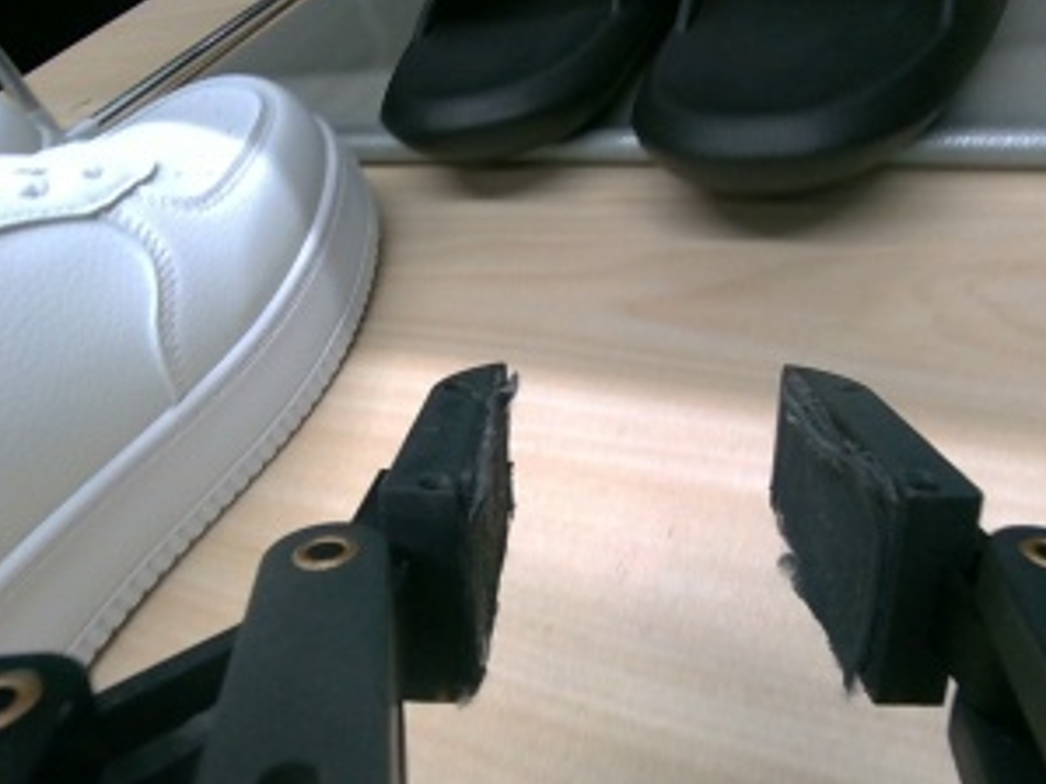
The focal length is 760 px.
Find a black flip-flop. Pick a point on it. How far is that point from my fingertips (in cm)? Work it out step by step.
Where the fingertips would meet: pixel (635, 433), depth ≈ 11.2 cm
Black flip-flop: pixel (820, 50), depth ≈ 21.0 cm
Forward = object depth - fingertip depth = 21.0 - 11.2 = 9.8 cm
Right of the fingertips ≈ 5.9 cm
Down from the fingertips ≈ -9.9 cm
Distance = sqrt(forward^2 + right^2 + down^2) = sqrt(9.8^2 + 5.9^2 + (-9.9)^2) = 15.1 cm
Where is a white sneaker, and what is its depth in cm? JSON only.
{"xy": [99, 292], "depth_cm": 16.7}
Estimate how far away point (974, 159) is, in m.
0.21
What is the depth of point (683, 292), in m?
0.21
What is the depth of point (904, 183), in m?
0.22
